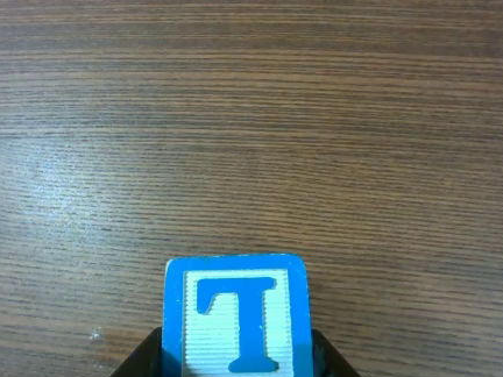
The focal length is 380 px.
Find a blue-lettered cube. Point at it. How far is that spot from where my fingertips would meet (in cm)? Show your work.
Where the fingertips would meet: pixel (236, 347), depth ≈ 9.5 cm
Blue-lettered cube: pixel (236, 360), depth ≈ 7.9 cm
Ahead = object depth − fingertip depth = 7.9 − 9.5 = -1.6 cm
Right of the fingertips ≈ 0.0 cm
Down from the fingertips ≈ -0.3 cm
Straight-line distance = √(ahead² + right² + down²) = √((-1.6)² + 0.0² + (-0.3)²) = 1.6 cm
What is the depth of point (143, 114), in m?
0.188
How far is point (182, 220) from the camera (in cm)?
17.8
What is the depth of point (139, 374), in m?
0.069
